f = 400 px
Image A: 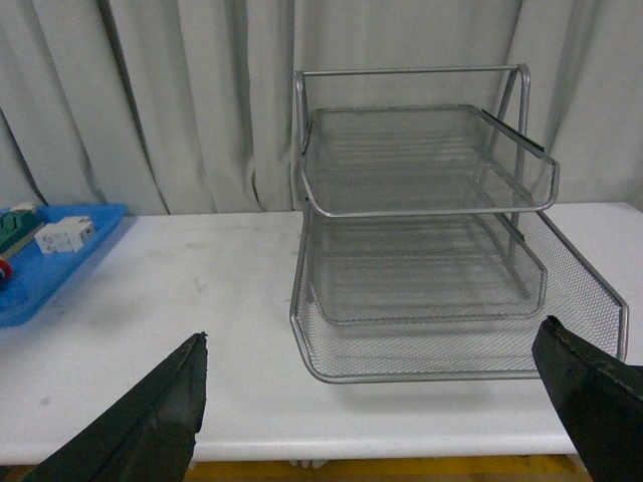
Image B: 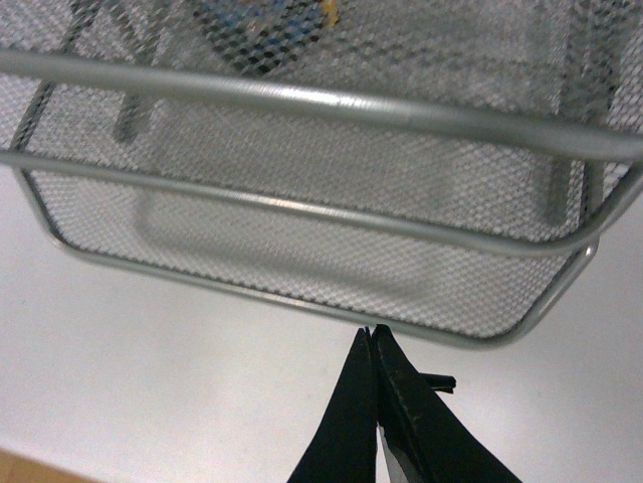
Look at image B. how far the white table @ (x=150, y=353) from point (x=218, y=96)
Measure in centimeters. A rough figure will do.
Just about 18 cm.
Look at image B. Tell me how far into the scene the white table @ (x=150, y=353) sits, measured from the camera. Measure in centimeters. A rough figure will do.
23 cm.
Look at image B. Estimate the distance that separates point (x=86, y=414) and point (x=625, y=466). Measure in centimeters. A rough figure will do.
It comes to 28 cm.
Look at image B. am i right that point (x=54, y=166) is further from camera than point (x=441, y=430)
yes
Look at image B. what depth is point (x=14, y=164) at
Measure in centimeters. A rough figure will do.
Close to 16 cm.
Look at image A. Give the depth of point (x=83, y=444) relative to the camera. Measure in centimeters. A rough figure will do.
6 cm.
